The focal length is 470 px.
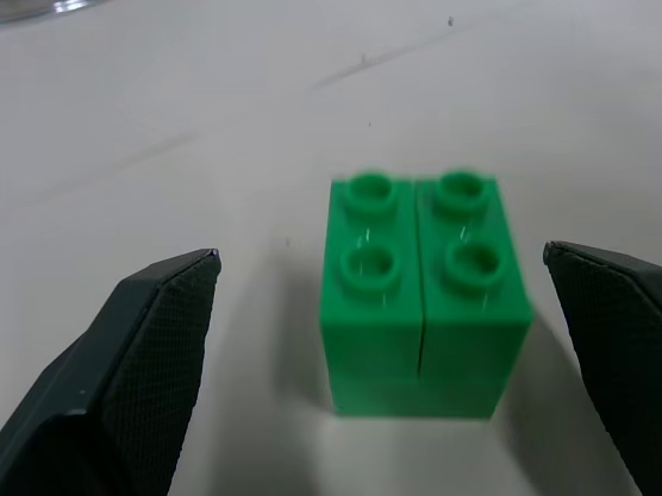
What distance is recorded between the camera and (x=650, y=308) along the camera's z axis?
0.214ft

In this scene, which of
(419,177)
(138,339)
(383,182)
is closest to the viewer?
(138,339)

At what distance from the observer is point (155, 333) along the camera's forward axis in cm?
6.8

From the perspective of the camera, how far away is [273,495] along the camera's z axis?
0.087m

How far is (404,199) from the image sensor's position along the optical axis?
0.288ft

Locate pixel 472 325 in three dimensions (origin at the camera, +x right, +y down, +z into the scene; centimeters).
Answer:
(2.1, 1.2, 7.1)

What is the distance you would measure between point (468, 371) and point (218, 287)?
0.063 meters

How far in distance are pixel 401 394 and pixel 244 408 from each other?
0.107 feet

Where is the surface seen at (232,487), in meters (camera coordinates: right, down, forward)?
(-0.018, 0.044, 0.088)

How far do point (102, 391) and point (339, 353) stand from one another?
0.036 m

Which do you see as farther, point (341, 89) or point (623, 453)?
point (341, 89)

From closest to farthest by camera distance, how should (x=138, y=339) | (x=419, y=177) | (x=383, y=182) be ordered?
(x=138, y=339) → (x=383, y=182) → (x=419, y=177)

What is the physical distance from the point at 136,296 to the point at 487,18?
0.194 meters

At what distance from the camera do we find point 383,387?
0.279 feet

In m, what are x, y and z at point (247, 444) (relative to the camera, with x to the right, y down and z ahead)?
(-0.016, 0.038, 0.093)

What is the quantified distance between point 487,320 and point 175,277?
0.163 feet

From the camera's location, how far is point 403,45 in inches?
7.48

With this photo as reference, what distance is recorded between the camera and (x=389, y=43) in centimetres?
19.2

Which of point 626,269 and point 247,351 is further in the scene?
point 247,351

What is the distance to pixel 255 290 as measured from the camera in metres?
0.115

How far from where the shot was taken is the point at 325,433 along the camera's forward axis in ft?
0.307

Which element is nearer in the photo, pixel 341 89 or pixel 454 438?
pixel 454 438
